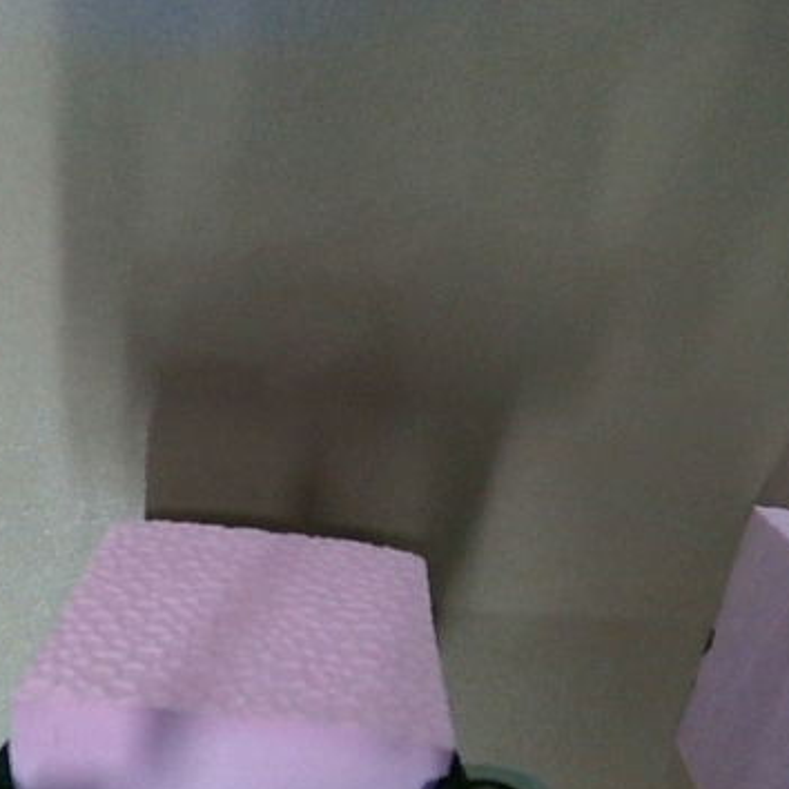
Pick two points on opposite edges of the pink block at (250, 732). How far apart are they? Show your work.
True span: about 5.9 cm
Opposite edges: (12, 732), (451, 732)
Span in pixels = 451 - 12 = 439 px
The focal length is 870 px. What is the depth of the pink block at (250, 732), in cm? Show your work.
Distance from the camera = focal length * true span / span in pixels = 870 * 5.9 / 439 = 11.7 cm
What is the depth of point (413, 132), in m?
0.16
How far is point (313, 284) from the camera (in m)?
0.17
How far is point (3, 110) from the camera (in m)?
0.16
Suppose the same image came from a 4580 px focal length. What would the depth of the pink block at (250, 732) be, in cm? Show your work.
Distance from the camera = focal length * true span / span in pixels = 4580 * 5.9 / 439 = 61.6 cm
